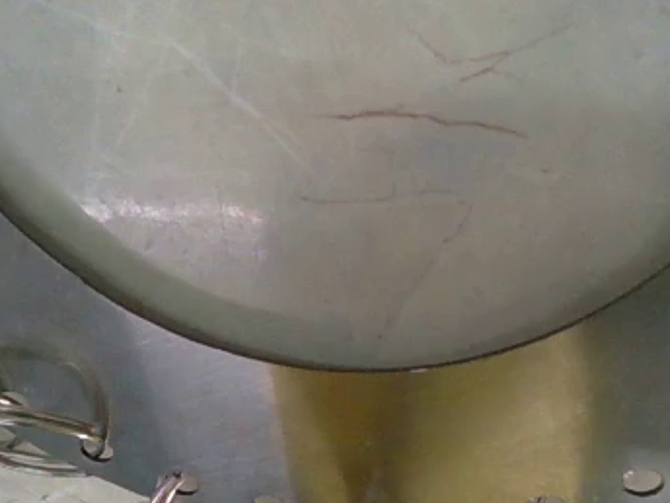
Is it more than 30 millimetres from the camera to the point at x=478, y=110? yes
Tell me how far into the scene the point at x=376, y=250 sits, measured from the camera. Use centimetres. Roughly 8.2 centimetres.
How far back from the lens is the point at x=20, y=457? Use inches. It's roughly 4.1 inches from the lens.
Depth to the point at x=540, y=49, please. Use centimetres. Looks like 7.1 centimetres.
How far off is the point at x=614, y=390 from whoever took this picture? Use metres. It's 0.084 metres away.
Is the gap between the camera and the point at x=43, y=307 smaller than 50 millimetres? no
